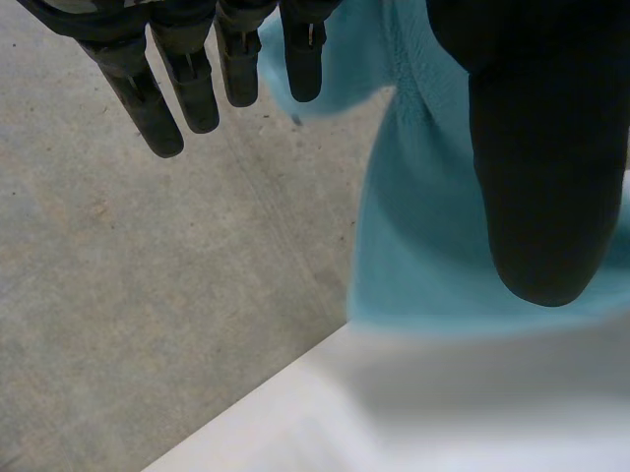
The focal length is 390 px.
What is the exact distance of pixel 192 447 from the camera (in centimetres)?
63.0

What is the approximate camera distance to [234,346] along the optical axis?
692 millimetres

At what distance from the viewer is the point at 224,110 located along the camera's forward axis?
0.675 m

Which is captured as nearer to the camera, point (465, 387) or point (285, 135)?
point (465, 387)

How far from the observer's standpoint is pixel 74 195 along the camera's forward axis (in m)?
0.597

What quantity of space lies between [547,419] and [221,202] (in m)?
0.561

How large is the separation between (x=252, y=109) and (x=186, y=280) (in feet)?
1.064

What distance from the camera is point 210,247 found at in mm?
673

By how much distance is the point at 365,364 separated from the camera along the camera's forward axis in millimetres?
638

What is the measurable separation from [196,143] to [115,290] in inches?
10.94

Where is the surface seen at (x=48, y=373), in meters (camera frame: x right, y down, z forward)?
(-0.413, 0.208, 0.592)

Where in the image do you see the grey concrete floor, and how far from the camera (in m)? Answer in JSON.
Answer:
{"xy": [148, 295], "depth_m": 0.639}

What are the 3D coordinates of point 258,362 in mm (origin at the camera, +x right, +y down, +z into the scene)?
(-106, 226, 709)

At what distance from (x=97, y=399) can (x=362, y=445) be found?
428mm

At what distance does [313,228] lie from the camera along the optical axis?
74.1cm

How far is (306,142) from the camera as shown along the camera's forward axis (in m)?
0.731
